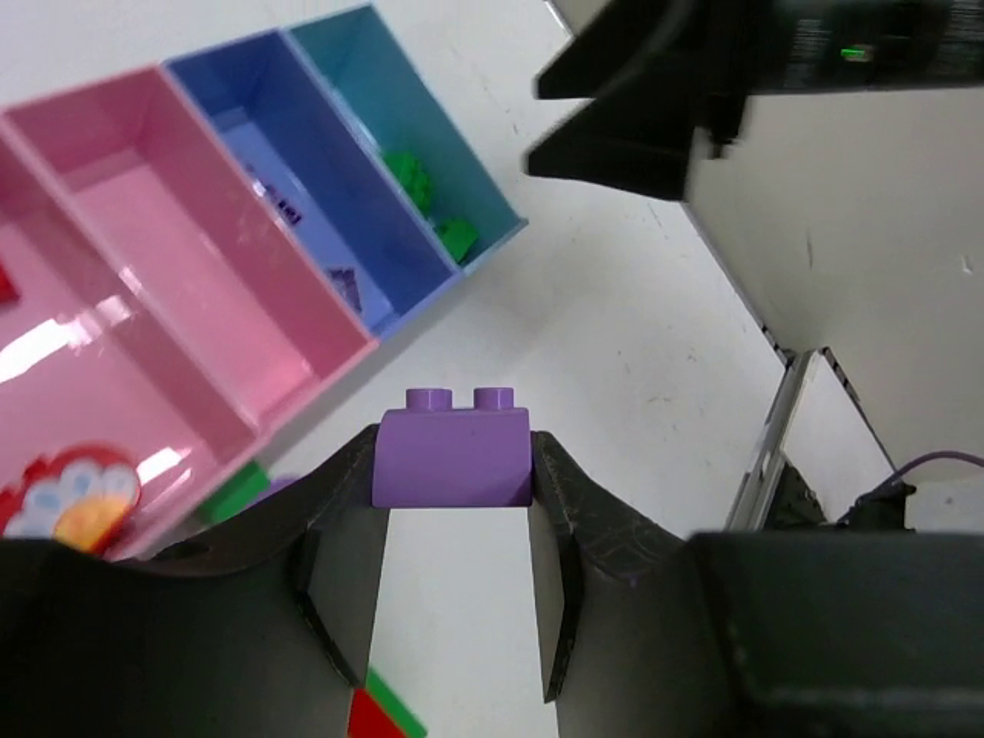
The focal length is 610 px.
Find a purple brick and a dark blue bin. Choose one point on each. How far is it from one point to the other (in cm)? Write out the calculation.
Purple brick: at (442, 457), depth ~ 12.1 cm
Dark blue bin: at (262, 96), depth ~ 35.8 cm
Difference across the image ~ 22.1 cm
Depth difference = 35.8 - 12.1 = 23.7 cm
Distance = sqrt(difference across the image**2 + depth difference**2) = sqrt(22.1**2 + 23.7**2) = 32.4 cm
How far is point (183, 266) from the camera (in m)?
0.33
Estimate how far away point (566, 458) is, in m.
0.12
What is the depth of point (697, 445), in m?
0.58
